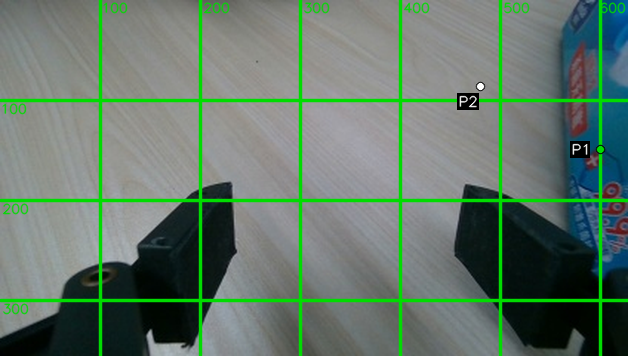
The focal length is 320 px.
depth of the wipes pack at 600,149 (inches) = 5.1
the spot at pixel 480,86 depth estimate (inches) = 7.4
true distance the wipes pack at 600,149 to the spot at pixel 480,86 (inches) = 2.9
